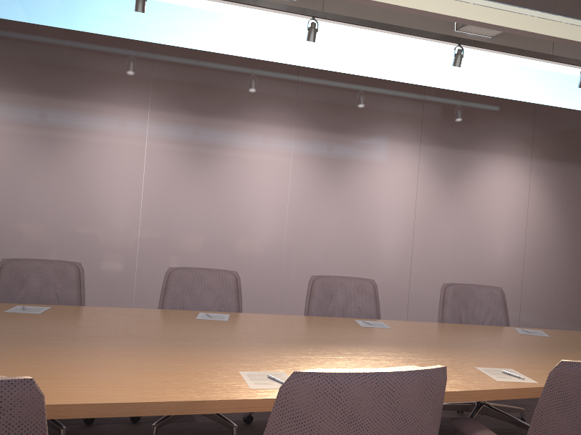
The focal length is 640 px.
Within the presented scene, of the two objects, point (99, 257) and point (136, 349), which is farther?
point (99, 257)

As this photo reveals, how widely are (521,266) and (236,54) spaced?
432 centimetres

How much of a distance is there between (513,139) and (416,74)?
1.45 metres

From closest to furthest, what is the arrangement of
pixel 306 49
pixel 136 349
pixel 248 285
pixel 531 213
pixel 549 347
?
pixel 136 349 < pixel 549 347 < pixel 248 285 < pixel 306 49 < pixel 531 213

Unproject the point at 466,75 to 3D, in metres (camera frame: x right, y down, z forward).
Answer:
(2.23, -1.80, 7.97)

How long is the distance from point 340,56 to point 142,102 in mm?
2418

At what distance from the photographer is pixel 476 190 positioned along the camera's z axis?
765 cm

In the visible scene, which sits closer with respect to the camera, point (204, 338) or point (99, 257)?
point (204, 338)

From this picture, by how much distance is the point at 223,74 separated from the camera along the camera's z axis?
268 inches

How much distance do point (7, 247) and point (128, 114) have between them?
175 cm

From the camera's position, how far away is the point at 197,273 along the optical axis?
163 inches

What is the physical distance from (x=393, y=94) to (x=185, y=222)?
280 cm

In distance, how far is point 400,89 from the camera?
736 centimetres

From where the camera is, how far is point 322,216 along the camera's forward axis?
7124 millimetres

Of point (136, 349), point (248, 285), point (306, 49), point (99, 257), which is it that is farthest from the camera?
point (306, 49)

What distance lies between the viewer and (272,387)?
207 cm

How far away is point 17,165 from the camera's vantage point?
628 centimetres

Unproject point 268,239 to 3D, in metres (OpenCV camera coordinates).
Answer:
(-0.24, 0.24, 6.96)

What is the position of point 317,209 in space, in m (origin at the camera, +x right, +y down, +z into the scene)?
(0.30, -0.08, 7.10)

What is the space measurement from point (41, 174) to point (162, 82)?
4.94 feet

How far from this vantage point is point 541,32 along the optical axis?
10.8 ft

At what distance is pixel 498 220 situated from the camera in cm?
774

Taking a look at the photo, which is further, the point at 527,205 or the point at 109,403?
the point at 527,205
